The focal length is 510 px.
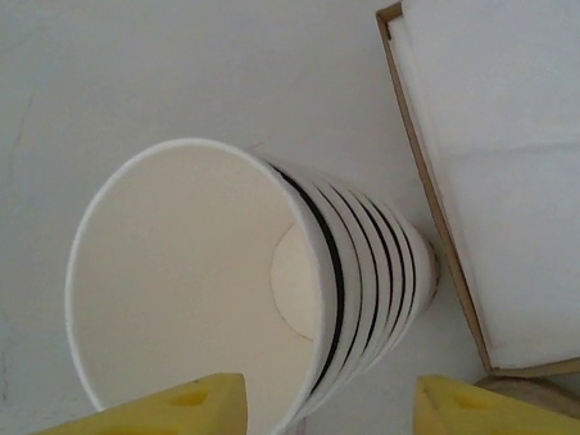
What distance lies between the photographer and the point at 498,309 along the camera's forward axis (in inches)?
9.92

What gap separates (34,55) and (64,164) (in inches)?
4.86

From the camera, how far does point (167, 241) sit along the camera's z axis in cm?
17.8

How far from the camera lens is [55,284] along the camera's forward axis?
46.7cm

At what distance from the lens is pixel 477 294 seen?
10.11 inches

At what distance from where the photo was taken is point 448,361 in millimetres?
301

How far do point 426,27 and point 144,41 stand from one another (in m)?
0.266

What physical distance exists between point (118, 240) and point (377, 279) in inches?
3.29

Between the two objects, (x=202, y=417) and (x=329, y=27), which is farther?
(x=329, y=27)

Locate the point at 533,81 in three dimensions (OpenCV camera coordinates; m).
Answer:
(0.124, -0.069, 0.248)

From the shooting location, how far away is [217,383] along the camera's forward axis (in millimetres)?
86

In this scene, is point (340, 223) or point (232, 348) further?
point (232, 348)

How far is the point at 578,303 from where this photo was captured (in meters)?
0.237

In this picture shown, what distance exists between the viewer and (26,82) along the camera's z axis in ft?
1.672

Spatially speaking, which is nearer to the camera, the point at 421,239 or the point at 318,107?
the point at 421,239

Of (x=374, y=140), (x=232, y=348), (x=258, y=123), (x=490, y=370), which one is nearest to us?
(x=232, y=348)

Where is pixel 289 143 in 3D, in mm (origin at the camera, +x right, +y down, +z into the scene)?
(0, -54, 365)

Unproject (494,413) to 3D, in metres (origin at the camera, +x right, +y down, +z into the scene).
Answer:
(0.030, 0.029, 0.072)

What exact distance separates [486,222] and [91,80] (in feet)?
1.226

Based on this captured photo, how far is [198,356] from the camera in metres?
0.182

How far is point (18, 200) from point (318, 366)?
0.463 meters

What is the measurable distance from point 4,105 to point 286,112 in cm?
32.6

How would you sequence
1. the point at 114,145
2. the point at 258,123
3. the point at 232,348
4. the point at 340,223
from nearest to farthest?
the point at 340,223, the point at 232,348, the point at 258,123, the point at 114,145
